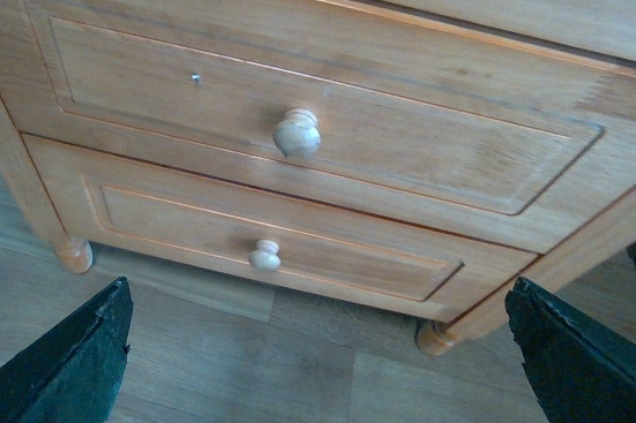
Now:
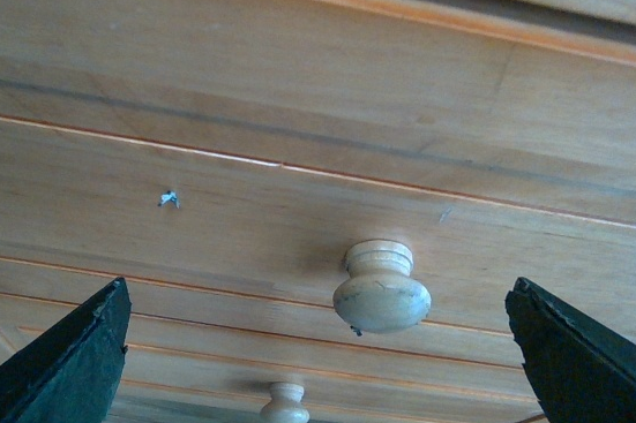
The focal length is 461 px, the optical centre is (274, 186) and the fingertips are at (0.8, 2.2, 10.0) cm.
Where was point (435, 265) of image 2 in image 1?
[330, 127]
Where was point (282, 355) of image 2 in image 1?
[261, 211]
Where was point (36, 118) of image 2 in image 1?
[139, 34]
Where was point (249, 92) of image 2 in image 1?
[230, 23]
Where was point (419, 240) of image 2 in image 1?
[317, 108]
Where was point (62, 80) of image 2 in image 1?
[154, 16]
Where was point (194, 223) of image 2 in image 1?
[207, 95]
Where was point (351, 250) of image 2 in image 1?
[285, 114]
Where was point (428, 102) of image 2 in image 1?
[301, 29]
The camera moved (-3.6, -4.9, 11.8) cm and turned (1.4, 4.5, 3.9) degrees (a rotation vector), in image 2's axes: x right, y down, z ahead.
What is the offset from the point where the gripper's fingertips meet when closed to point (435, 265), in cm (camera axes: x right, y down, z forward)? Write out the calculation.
Match in image 1: (330, 127)
Lens distortion: small
With the camera's turn undone = (330, 127) rotated by (-1.4, -4.5, -3.9) degrees = (290, 136)
Shift in x = 290 - 435 = -145 px
Pixels from centre = 290 - 274 = 16 px
Depth = (focal length * move right - pixels from centre * move ahead) / shift = (461 * (-3.6) - 16 * 11.8) / (-145) = (-1659.6 - 188.8) / (-145) = -1848.4 / (-145) = 12.7 cm
Right of the camera = (x - centre x) * depth / focal length = (435 - 274) * 12.7 / 461 = 4.4 cm
Down from the camera = (y - centre y) * depth / focal length = (265 - 186) * 12.7 / 461 = 2.2 cm
From the fingertips = (right, down, depth) - fingertips = (4.4, 2.2, 12.7) - (0.8, 2.2, 10.0) = (3.6, 0.0, 2.7) cm
Between the fingers? no
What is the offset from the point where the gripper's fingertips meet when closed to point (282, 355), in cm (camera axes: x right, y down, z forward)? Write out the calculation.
Match in image 1: (261, 211)
Lens distortion: small
With the camera's turn undone = (261, 211) rotated by (-1.4, -4.5, -3.9) degrees = (227, 225)
Shift in y = 225 - 355 = -130 px
Pixels from centre = 225 - 186 = 39 px
Depth = (focal length * move down - pixels from centre * move ahead) / shift = (461 * (-4.9) - 39 * 11.8) / (-130) = (-2258.9 - 460.2) / (-130) = -2719.1 / (-130) = 20.9 cm
Right of the camera = (x - centre x) * depth / focal length = (282 - 274) * 20.9 / 461 = 0.4 cm
Down from the camera = (y - centre y) * depth / focal length = (355 - 186) * 20.9 / 461 = 7.7 cm
From the fingertips = (right, down, depth) - fingertips = (0.4, 7.7, 20.9) - (0.8, 2.2, 10.0) = (-0.4, 5.5, 10.9) cm
Between the fingers? no
